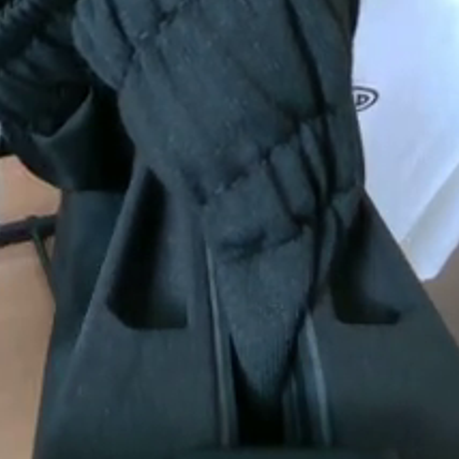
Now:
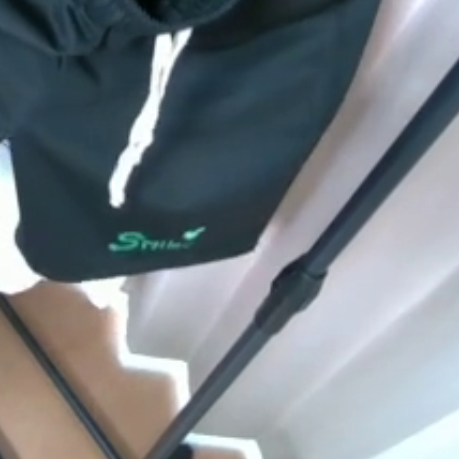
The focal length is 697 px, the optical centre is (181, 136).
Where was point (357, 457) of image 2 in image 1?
out of view
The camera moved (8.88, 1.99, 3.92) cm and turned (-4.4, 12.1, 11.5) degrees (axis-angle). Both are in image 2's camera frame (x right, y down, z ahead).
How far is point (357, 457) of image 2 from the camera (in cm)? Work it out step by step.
In image 1: out of view, so can't triangulate
Estimated depth ≈ 103.6 cm
